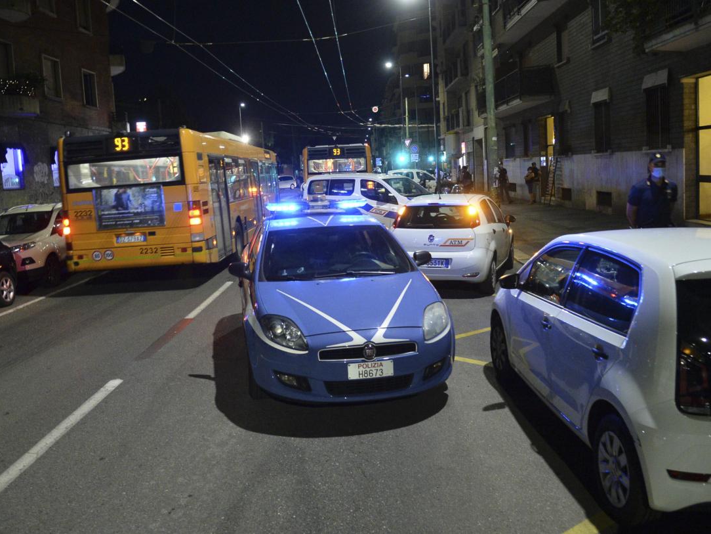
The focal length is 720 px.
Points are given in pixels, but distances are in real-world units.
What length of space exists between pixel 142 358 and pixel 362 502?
14.3 ft

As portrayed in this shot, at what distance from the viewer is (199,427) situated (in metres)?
5.55

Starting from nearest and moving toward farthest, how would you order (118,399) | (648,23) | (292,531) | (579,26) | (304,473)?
(292,531), (304,473), (118,399), (648,23), (579,26)

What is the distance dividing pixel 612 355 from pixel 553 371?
0.96m

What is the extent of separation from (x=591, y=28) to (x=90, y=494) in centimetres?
2315

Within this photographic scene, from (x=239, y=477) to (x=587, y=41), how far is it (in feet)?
75.3

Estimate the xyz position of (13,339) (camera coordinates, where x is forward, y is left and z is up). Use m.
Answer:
(9.34, 4.43, -0.93)

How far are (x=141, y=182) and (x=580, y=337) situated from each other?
10271 millimetres

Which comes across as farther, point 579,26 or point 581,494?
point 579,26

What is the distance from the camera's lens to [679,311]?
349 centimetres

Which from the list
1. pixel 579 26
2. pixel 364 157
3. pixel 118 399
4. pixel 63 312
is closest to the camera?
pixel 118 399

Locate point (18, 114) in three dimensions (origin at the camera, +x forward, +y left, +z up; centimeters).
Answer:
(2350, 1097, 496)

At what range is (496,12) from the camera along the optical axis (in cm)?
3278

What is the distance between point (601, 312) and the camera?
166 inches

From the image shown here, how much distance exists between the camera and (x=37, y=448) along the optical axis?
5.23 metres

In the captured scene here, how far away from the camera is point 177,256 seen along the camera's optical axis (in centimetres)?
1304

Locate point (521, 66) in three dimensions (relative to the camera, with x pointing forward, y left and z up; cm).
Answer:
(3268, -753, 910)

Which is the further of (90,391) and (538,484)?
(90,391)

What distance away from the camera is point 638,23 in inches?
561

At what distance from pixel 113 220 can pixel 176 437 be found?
8514mm

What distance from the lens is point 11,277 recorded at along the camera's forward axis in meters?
12.4

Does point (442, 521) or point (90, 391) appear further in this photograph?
point (90, 391)

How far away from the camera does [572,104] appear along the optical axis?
2585 centimetres
